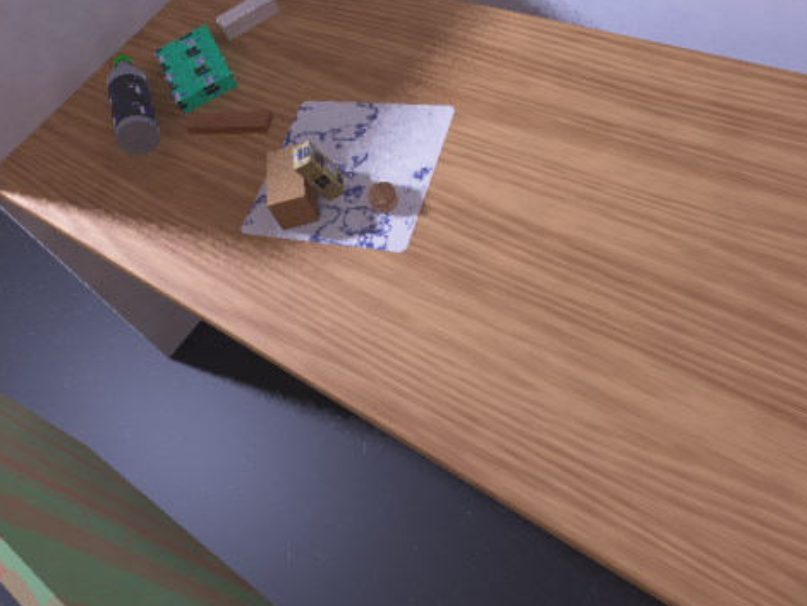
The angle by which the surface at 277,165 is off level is 0 deg.
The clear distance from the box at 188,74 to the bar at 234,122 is 2.7 centimetres.
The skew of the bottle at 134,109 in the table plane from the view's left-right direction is 69 deg.
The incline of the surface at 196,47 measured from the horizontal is 0 deg.
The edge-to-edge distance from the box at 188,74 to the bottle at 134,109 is 3.1 centimetres.
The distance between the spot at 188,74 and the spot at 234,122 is 16.0 centimetres.
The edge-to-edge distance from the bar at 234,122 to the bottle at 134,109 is 4.2 centimetres.
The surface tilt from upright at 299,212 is 0 deg.
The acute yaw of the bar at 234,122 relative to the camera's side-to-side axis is 12 deg.
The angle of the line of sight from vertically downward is 34 deg.
